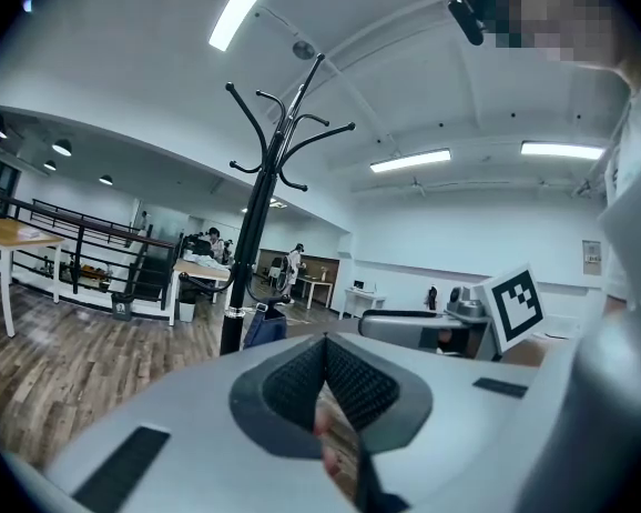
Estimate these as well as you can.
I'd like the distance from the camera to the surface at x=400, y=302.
The surface at x=400, y=302 sits 3.14 meters from the camera.
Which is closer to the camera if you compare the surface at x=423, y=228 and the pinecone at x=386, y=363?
I don't see the pinecone anywhere in the frame.
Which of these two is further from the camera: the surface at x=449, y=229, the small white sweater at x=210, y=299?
No small white sweater in view, so I can't say.
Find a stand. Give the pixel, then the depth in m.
x=252, y=231, 0.37 meters
